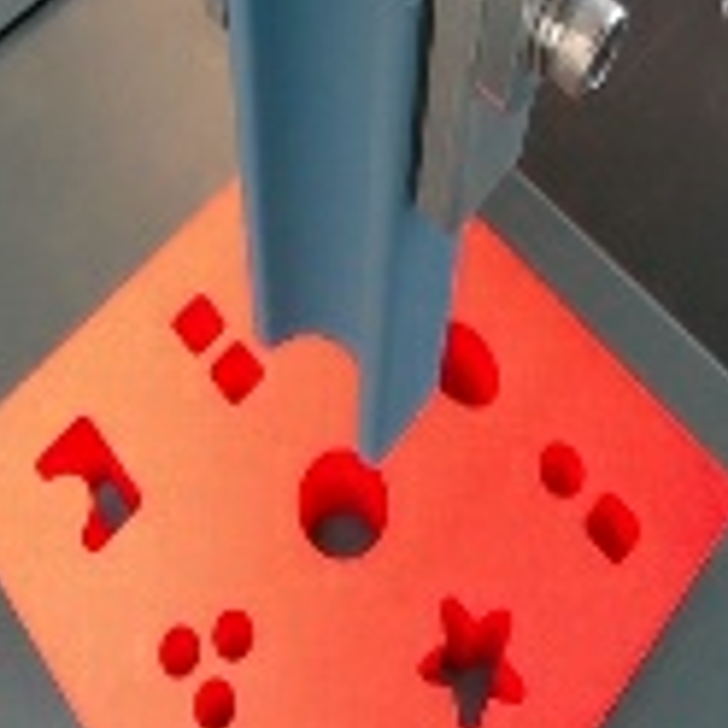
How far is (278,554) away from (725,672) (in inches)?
7.45

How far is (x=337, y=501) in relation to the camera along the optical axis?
39.1 centimetres

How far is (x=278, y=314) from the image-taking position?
194 mm

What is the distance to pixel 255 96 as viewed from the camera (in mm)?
150

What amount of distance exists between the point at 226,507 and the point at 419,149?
0.806 feet

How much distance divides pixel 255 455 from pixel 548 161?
0.664ft

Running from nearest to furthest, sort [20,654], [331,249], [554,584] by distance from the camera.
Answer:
[331,249] → [554,584] → [20,654]

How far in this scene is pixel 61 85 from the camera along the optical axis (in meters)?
0.500

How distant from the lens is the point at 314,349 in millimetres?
386

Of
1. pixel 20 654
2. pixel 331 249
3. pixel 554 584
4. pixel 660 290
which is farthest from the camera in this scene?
pixel 660 290

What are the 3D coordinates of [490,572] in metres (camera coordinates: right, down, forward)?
(0.047, 0.058, 0.353)

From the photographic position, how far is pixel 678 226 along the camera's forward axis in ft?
1.418

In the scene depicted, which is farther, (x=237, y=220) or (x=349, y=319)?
(x=237, y=220)

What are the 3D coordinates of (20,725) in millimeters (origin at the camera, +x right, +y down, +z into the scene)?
(-140, 110, 373)

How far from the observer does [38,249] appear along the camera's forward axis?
458mm

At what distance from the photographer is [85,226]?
0.464m

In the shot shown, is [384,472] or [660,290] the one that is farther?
[660,290]

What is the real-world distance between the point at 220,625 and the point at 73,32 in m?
0.300

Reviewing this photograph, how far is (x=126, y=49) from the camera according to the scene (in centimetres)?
51.0

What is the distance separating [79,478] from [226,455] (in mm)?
58

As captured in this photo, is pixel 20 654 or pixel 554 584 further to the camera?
pixel 20 654

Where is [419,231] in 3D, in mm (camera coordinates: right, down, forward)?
(9, -16, 149)
